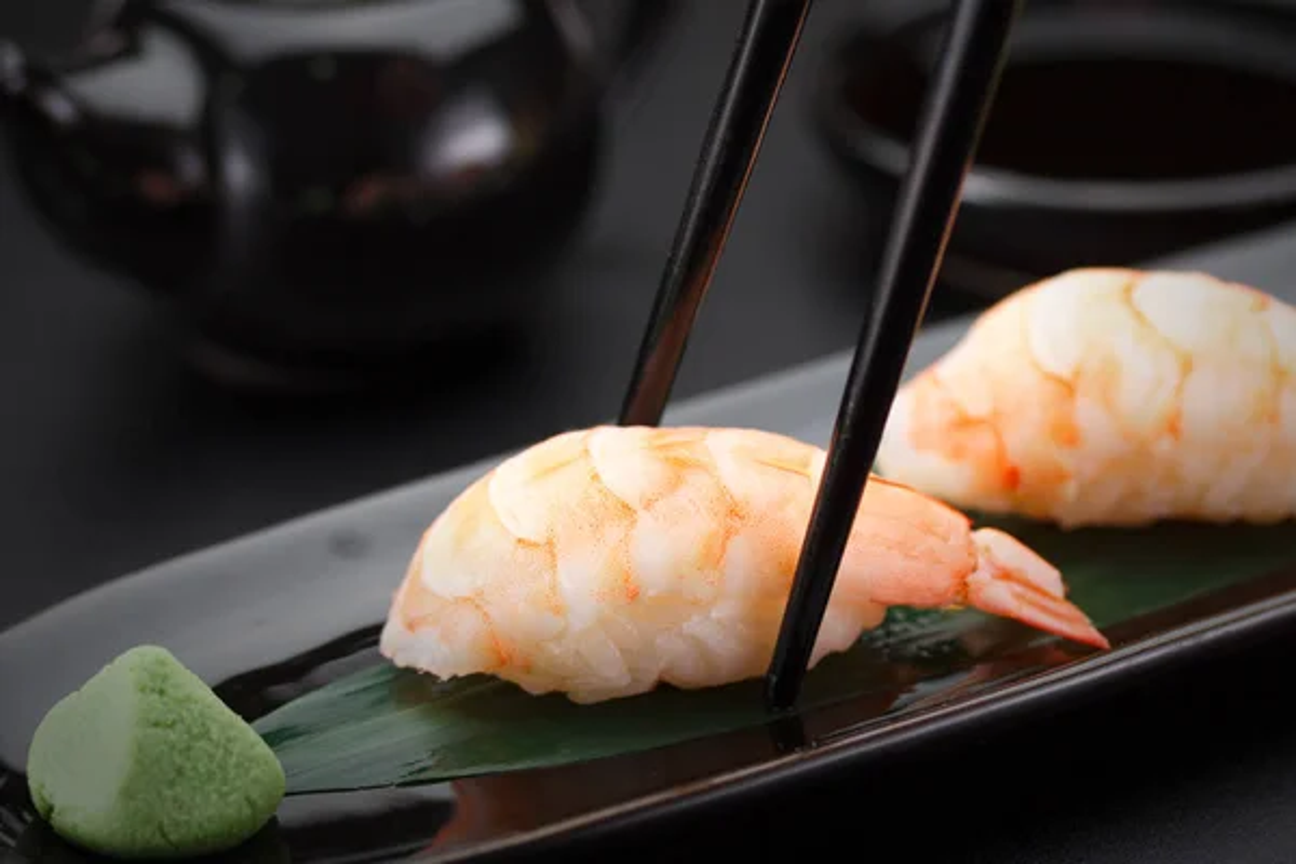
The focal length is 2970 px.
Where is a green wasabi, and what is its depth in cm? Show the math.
Position in the image: (152, 763)
Opposite edges: (33, 741), (284, 789)
Apparent size = √((284 - 33)² + (789 - 741)²) = 256 px
Actual size ≈ 2.5 cm
Distance from the camera = focal length × actual size / apparent size = 2970 × 2.5 / 256 = 29.0 cm
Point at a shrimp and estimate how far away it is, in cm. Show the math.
Position in the image: (679, 562)
Opposite edges: (407, 575), (1055, 569)
Apparent size = √((1055 - 407)² + (575 - 569)²) = 648 px
Actual size ≈ 6.8 cm
Distance from the camera = focal length × actual size / apparent size = 2970 × 6.8 / 648 = 31.2 cm
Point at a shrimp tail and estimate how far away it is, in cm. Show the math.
Position in the image: (1024, 588)
Opposite edges: (973, 541), (1109, 646)
Apparent size = √((1109 - 973)² + (646 - 541)²) = 172 px
Actual size ≈ 1.8 cm
Distance from the camera = focal length × actual size / apparent size = 2970 × 1.8 / 172 = 31.1 cm
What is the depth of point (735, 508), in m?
0.31
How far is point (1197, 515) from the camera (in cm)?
34.6
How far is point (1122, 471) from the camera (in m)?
0.34
